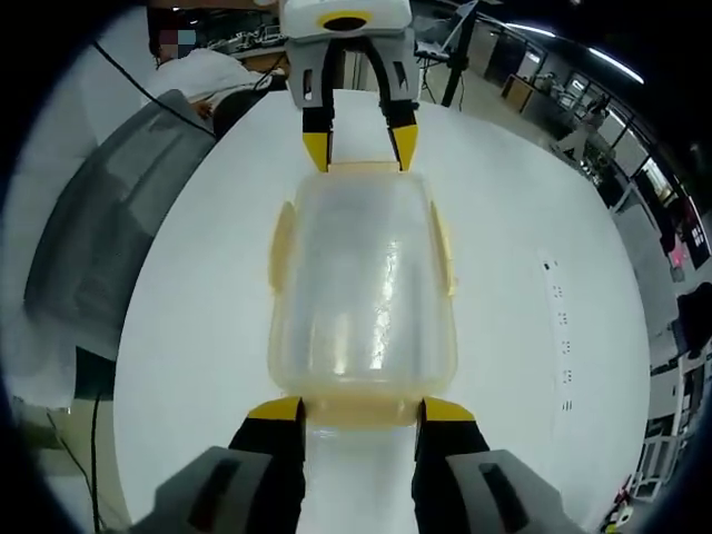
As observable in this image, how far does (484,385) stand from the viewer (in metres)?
0.204

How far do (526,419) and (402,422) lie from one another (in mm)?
210

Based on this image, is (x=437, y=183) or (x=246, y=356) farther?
(x=437, y=183)

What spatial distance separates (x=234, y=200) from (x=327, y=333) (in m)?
0.231

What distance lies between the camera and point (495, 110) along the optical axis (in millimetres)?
2329

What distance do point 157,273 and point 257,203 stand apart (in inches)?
6.54

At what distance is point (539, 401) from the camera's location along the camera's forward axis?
0.642 feet

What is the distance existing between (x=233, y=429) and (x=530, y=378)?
0.327 m

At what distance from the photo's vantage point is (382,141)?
35.0cm

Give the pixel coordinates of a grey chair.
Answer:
[100,234]

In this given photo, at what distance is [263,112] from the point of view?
1.280 feet

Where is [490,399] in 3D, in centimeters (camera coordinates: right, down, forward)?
(14.0, 12.2, 19.7)

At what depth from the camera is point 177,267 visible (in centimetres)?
22.7

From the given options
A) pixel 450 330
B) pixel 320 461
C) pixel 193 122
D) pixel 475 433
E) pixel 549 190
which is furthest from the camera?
pixel 549 190

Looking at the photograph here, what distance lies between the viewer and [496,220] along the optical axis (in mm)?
299

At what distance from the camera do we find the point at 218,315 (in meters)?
0.211

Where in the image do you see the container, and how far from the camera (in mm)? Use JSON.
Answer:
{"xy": [362, 267], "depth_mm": 212}

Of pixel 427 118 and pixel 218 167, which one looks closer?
pixel 218 167

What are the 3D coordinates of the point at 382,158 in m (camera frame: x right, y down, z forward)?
(0.038, -0.197, 0.327)
